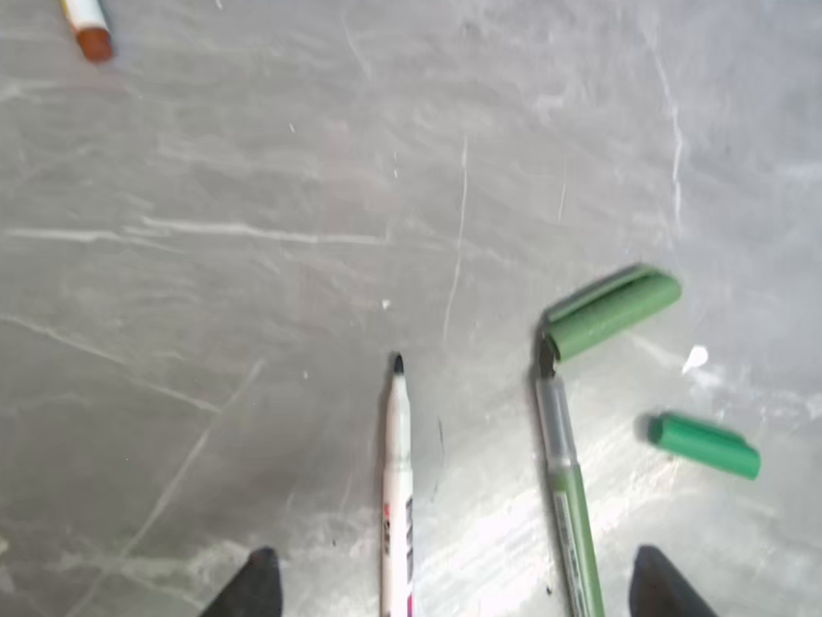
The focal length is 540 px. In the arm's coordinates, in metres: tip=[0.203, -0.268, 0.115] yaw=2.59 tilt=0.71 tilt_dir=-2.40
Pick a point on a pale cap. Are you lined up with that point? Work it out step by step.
Pale cap: pixel (612, 310)
Going straight down, the gripper lands at: (399, 492)
Error right in the picture ≈ 0.079 m
Error up in the picture ≈ 0.059 m
Picture right, in the arm's axes = (cos(yaw), sin(yaw)) = (cos(2.59), sin(2.59)) = (-0.852, 0.524)
Picture up, in the arm's axes = (-sin(yaw), cos(yaw)) = (-0.524, -0.852)
Move = error right × picture right + error up × picture up = 0.079 × (-0.852, 0.524) + 0.059 × (-0.524, -0.852) = (-0.098, -0.009) m
Goal = tip + move = (0.203, -0.268) + (-0.098, -0.009) = (0.105, -0.277) m
Distance to move = √((-0.098)² + (-0.009)²) = 0.098 m
Lined up (within 0.02 m)? 0.098 ≥ 0.02, so no
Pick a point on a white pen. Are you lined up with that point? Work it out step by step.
White pen: pixel (399, 551)
Going straight down, the gripper lands at: (399, 492)
Error right in the picture ≈ 0.000 m
Error up in the picture ≈ -0.017 m
Picture right, in the arm's axes = (cos(yaw), sin(yaw)) = (cos(2.59), sin(2.59)) = (-0.852, 0.524)
Picture up, in the arm's axes = (-sin(yaw), cos(yaw)) = (-0.524, -0.852)
Move = error right × picture right + error up × picture up = 0.000 × (-0.852, 0.524) + (-0.017) × (-0.524, -0.852) = (0.009, 0.014) m
Goal = tip + move = (0.203, -0.268) + (0.009, 0.014) = (0.212, -0.254) m
Distance to move = √(0.009² + 0.014²) = 0.017 m
Lined up (within 0.02 m)? 0.017 < 0.02, so yes
